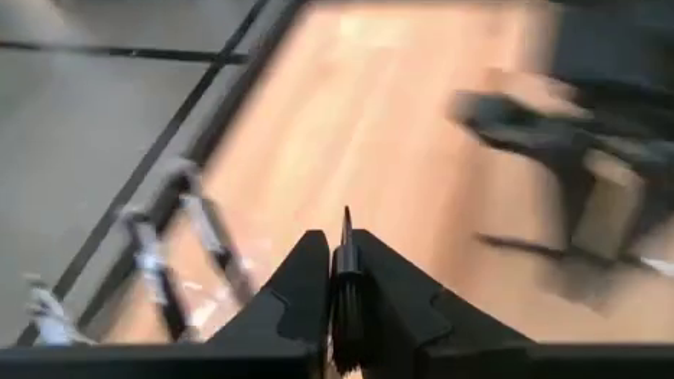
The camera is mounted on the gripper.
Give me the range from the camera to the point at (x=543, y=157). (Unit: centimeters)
Depth: 25.5 centimeters.
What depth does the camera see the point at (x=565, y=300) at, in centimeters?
The camera is 32.3 centimeters from the point at (x=565, y=300).
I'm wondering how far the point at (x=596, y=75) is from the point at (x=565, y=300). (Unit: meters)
About 0.172 meters, straight-line.
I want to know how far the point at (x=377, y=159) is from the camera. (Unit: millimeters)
Somewhere near 427 millimeters.
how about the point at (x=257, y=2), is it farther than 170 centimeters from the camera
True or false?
True
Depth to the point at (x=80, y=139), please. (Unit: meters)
Maybe 1.914 meters.
